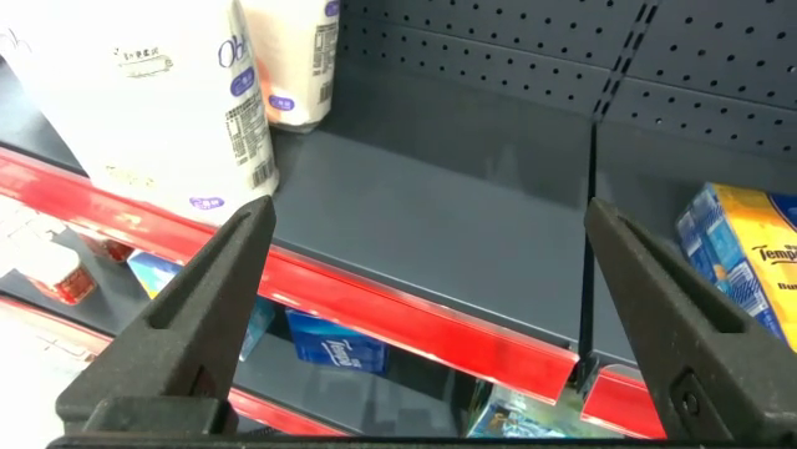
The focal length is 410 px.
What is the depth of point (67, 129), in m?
0.271
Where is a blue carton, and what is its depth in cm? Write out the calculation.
Location: (330, 344)
Edges: (292, 333), (385, 360)
Size in pixels = √((385 - 292)² + (360 - 333)²) = 97 px
Physical size ≈ 14.7 cm
Distance = focal length × physical size / size in pixels = 410 × 14.7 / 97 = 62.1 cm
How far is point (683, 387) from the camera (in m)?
0.081
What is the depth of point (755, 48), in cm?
38.0
